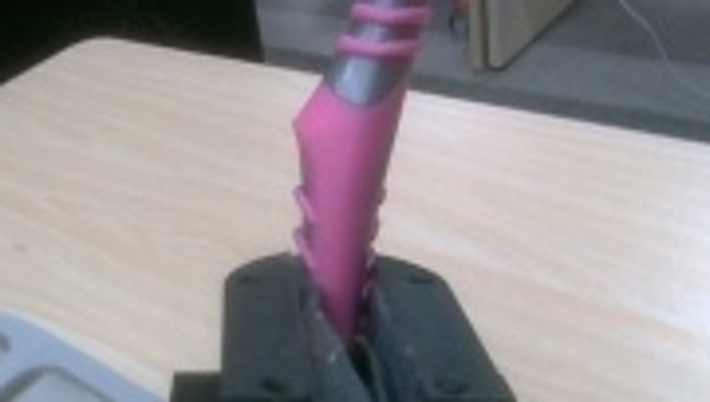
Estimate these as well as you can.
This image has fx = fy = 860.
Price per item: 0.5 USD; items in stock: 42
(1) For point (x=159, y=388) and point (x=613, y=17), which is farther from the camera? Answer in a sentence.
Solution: Point (x=613, y=17) is further away.
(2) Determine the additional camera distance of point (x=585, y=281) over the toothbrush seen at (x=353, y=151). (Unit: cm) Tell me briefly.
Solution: 25.1 cm.
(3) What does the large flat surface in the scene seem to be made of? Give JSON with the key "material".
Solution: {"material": "wood or wood-look laminate"}
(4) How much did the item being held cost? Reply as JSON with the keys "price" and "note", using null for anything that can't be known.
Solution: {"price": null, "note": "The photo doesn't show what the item cost, so I can't tell."}
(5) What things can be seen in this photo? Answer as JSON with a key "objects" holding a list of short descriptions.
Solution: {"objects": ["pink and grey handle, possibly a toothbrush", "black gripper", "light wood-look table", "blue-grey object at the lower left", "thin pale cable at the upper right"]}
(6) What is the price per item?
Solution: 0.5 USD
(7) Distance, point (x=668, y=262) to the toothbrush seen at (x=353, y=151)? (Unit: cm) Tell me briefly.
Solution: Looks like 28.3 cm.
